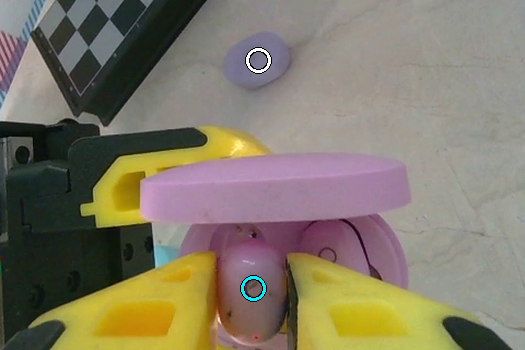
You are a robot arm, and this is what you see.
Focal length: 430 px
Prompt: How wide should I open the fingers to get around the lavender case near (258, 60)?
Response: Best guess: 6 centimetres.

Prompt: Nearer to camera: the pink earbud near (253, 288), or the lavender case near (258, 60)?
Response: Closer: the pink earbud

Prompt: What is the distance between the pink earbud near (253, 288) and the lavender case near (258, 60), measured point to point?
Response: Best guess: 29 centimetres.

